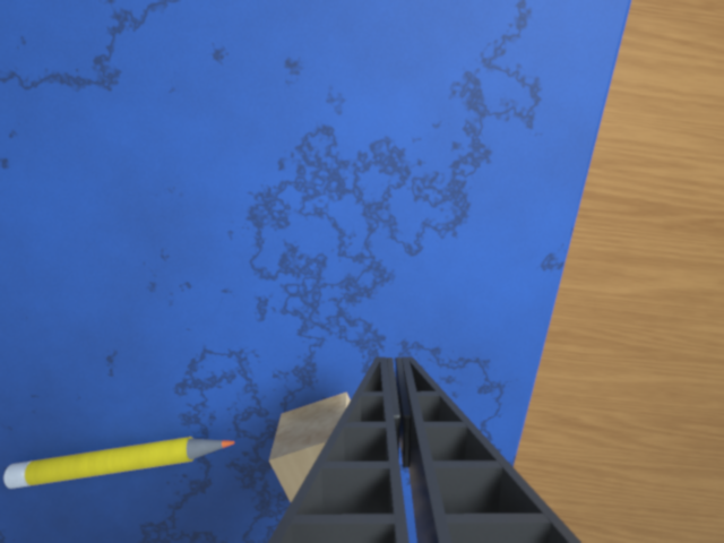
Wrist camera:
Q1. What distance separates the spot at pixel [372, 198] from the camera (metres)?
A1. 0.186 metres.

Q2. Compare the depth of the spot at pixel [2, 490] and the spot at pixel [291, 266]; which is closer to the camera?
A2. The spot at pixel [291, 266].

Q3. Distance from the spot at pixel [98, 438] to the pen located at [110, 460] (metres)?
A3. 0.014 metres.

Q4. How far off is the pen located at [110, 460] from whoever took this picture (metres)?
A4. 0.209 metres.

Q5. I'd like the distance from the camera to the spot at pixel [671, 239]. Measure in metres.
A5. 1.114 metres.

Q6. What's the range from the camera to the spot at pixel [65, 301] (metres)?
A6. 0.198 metres.

Q7. What depth would a depth sensor at the camera report for the spot at pixel [98, 438] (metres)?
A7. 0.217 metres.

